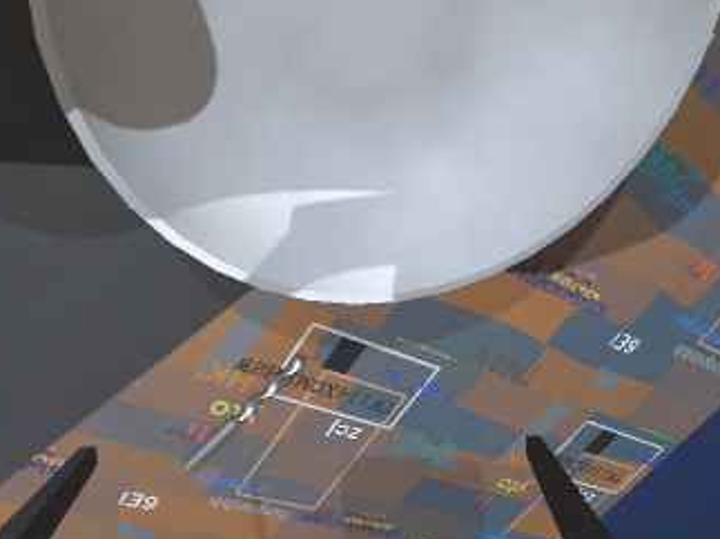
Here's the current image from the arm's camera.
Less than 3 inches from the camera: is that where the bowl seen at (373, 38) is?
no
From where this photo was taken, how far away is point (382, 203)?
approx. 7.9 inches
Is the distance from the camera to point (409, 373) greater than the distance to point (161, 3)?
yes
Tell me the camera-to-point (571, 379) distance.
approx. 11.7 inches
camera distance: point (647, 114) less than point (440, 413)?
yes
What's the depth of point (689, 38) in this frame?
approx. 6.6 inches
